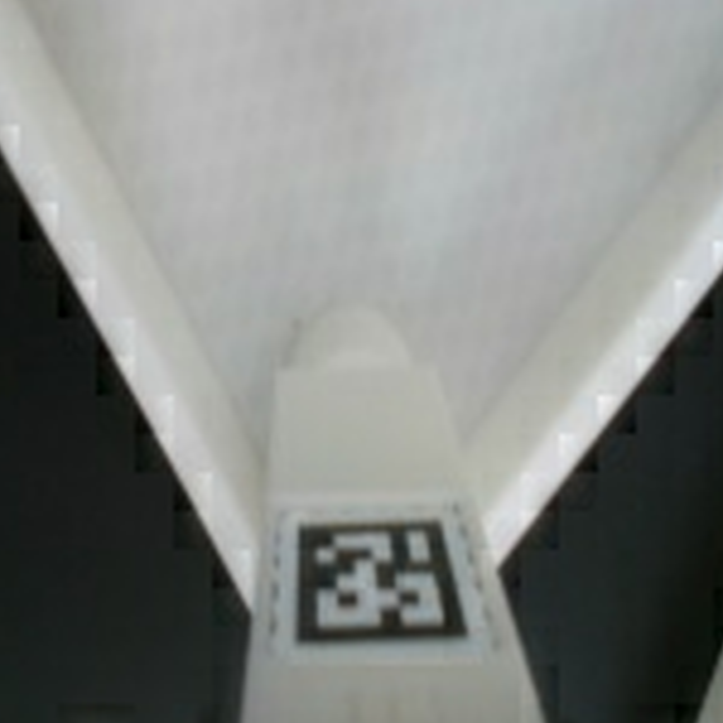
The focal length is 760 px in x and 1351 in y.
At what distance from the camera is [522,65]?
16.9 centimetres

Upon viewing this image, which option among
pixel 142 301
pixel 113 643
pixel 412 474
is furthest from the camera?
pixel 113 643

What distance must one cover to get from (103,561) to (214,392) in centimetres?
4.0

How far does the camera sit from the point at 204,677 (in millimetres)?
187

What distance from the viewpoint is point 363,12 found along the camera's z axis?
0.17m

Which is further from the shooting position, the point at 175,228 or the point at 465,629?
the point at 175,228

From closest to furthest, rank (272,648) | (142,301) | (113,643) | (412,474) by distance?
(272,648)
(412,474)
(142,301)
(113,643)

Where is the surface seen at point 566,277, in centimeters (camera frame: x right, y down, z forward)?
(4.7, -1.1, 17.6)

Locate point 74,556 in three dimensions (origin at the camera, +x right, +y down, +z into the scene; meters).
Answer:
(-0.069, 0.026, 0.181)

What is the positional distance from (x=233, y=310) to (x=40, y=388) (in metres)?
0.05

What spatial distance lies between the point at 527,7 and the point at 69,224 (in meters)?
0.10

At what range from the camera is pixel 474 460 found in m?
0.17

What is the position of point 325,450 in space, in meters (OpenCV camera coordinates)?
(-0.005, 0.007, 0.106)

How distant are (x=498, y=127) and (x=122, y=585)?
107 mm

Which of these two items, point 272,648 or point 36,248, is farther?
point 36,248

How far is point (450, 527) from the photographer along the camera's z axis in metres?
0.09

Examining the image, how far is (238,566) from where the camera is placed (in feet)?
0.50

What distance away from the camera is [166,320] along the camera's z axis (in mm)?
161

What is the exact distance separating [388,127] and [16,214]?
0.08 meters

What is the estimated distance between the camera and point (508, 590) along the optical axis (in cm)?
18.8

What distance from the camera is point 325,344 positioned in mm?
168

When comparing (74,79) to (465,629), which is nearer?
(465,629)
